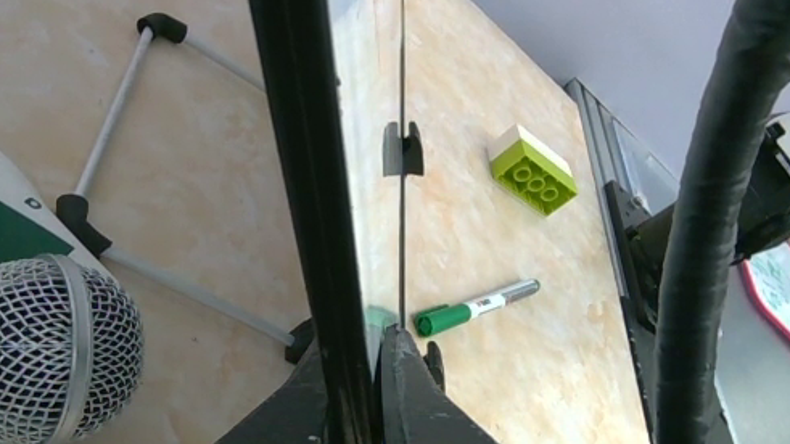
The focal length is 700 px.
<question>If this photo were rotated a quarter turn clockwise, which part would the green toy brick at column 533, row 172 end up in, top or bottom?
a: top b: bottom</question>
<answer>b</answer>
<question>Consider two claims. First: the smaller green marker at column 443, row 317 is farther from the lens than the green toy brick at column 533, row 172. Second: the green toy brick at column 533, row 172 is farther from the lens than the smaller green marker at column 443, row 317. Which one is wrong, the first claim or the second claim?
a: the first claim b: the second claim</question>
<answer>a</answer>
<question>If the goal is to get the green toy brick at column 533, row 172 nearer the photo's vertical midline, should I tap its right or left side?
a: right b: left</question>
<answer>a</answer>
